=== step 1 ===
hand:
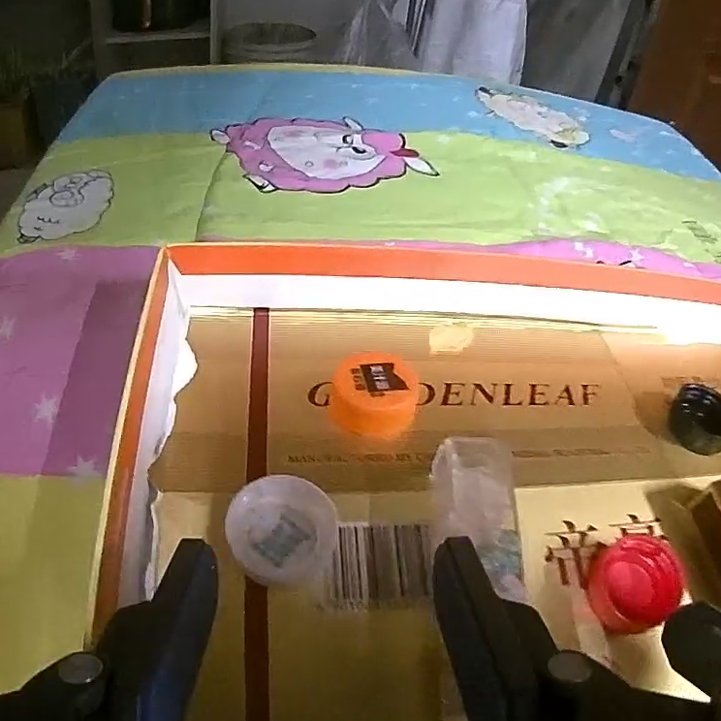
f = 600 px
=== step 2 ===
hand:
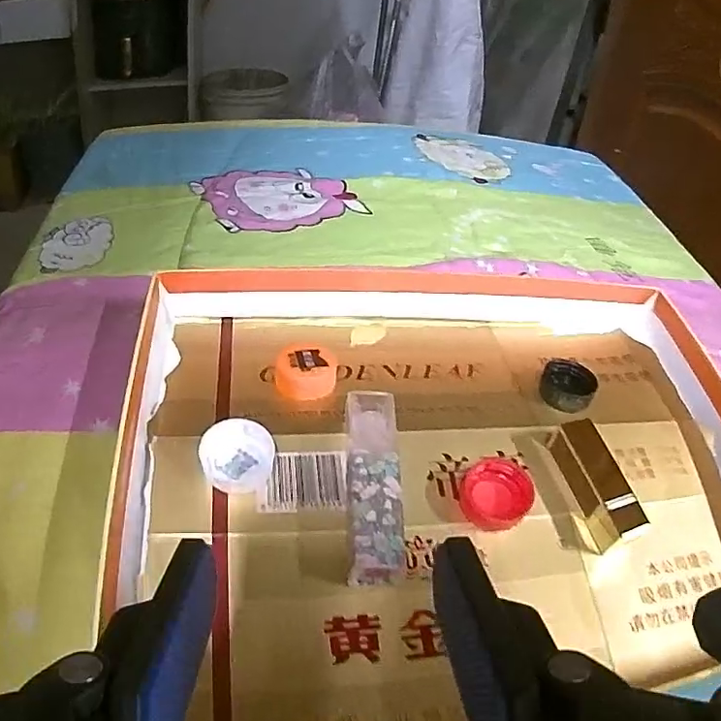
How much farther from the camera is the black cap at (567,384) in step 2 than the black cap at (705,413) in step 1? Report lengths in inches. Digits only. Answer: 3.3
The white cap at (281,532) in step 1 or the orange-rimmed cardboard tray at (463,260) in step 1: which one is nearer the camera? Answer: white cap
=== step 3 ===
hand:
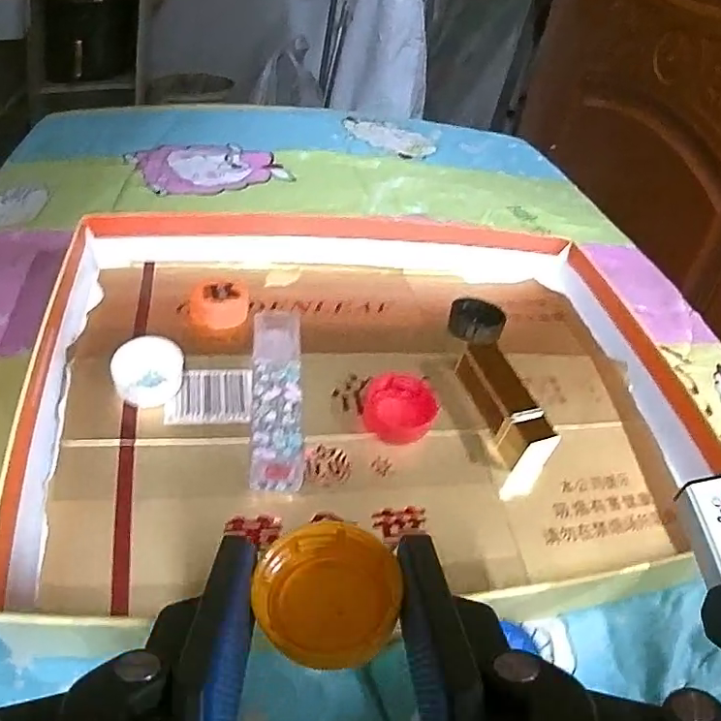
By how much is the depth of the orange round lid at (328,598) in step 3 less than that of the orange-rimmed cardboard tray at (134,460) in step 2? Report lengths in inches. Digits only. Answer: 4.6
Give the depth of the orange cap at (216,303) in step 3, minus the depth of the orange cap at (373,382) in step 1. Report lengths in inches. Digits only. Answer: 3.3
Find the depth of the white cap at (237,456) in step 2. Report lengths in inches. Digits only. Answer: 9.4
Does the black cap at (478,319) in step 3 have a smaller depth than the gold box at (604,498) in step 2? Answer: No
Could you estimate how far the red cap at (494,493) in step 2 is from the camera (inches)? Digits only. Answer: 9.4
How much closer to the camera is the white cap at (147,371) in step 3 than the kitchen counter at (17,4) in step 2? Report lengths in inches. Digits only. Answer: 36.0
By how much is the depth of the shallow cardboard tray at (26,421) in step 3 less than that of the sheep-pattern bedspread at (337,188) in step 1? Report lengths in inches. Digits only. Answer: 4.4
